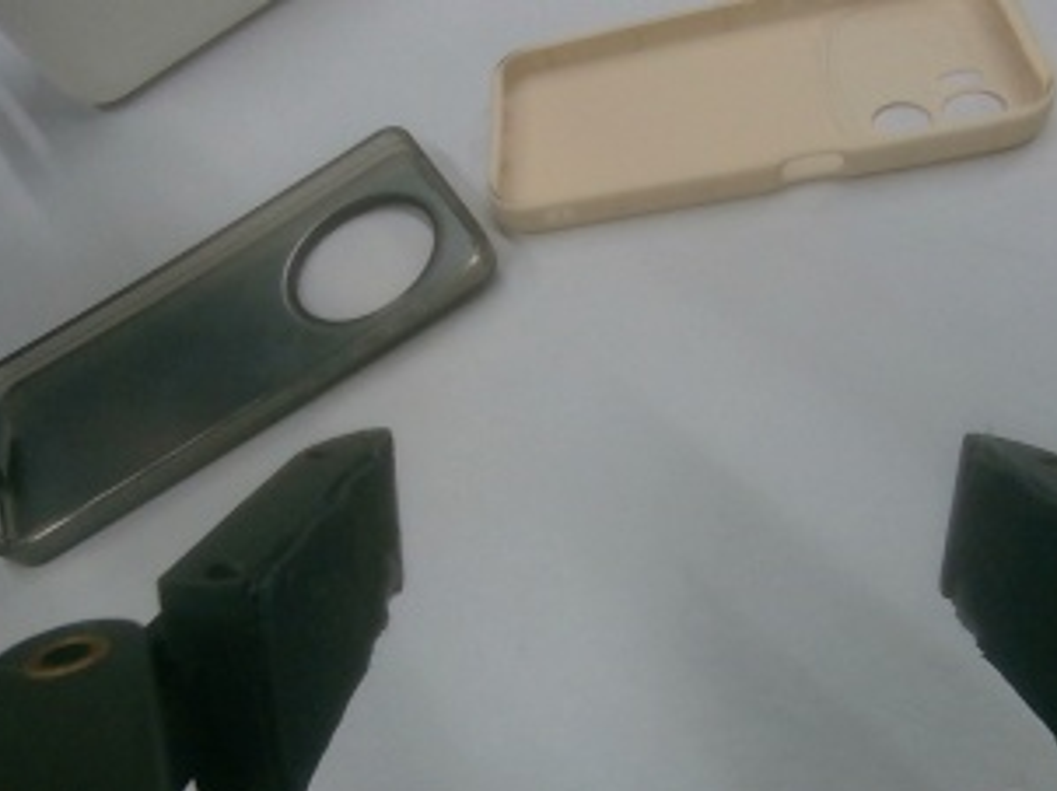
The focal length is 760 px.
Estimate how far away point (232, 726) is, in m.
0.065
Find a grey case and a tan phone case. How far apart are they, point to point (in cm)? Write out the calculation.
Grey case: at (215, 351), depth ≈ 24.0 cm
Tan phone case: at (705, 106), depth ≈ 24.9 cm
Gap across the image ≈ 17.6 cm
Depth gap = 24.9 − 24.0 = 0.9 cm
Distance = √(gap across the image² + depth gap²) = √(17.6² + 0.9²) = 17.6 cm
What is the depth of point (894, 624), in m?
0.163
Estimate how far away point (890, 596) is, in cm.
16.6
